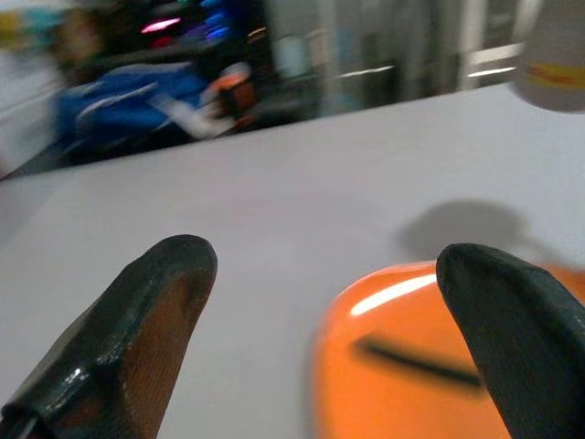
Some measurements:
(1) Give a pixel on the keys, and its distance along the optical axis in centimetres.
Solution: no keys in view
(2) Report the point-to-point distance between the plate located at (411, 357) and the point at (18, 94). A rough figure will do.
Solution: 93cm
